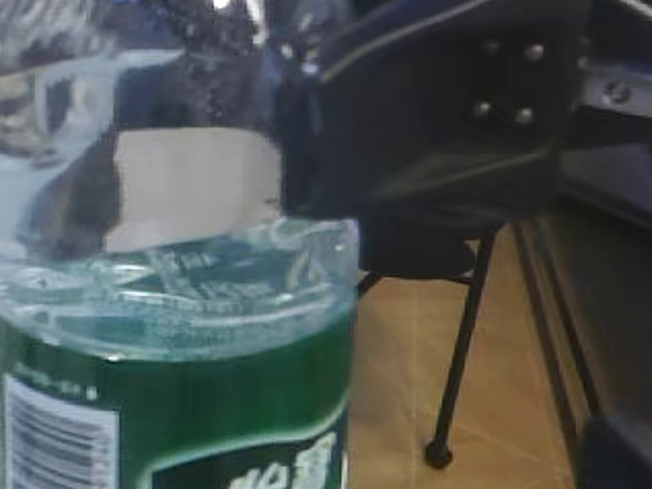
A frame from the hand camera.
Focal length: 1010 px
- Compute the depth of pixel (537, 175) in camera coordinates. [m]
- About 0.188 metres.
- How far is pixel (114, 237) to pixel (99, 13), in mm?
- About 31 millimetres apart.
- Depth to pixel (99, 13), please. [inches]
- I'd estimate 5.4 inches.
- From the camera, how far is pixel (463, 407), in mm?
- The depth is 2556 millimetres.
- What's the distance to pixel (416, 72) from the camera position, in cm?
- Pixel (416, 72) sits about 16.2 centimetres away.
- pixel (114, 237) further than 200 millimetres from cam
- no
